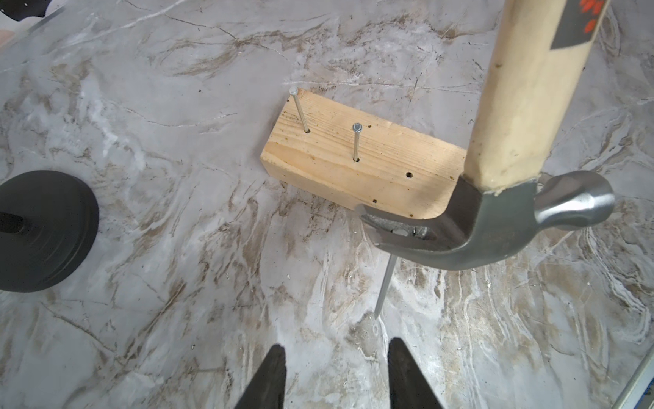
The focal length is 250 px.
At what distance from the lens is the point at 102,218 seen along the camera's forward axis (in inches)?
10.25

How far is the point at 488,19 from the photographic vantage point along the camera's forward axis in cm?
31.7

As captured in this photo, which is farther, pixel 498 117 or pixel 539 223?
pixel 539 223

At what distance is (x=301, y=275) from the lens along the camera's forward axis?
0.243m

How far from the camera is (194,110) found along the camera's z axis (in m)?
0.291

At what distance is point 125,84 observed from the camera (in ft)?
0.989

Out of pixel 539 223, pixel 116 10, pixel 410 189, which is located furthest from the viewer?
pixel 116 10

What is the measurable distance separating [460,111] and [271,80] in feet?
0.711

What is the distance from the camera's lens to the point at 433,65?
30.1 centimetres

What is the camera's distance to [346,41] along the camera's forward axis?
0.312 m

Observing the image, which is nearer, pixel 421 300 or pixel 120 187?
pixel 421 300

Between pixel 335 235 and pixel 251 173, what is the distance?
0.351ft

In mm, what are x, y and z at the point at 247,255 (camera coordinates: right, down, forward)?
(-77, 47, 248)

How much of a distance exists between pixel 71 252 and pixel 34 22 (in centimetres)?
31.9

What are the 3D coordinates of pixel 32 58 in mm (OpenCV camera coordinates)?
(-354, -164, 314)

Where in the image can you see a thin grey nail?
(384, 280)

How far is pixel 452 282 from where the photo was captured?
9.39 inches

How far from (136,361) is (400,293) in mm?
246
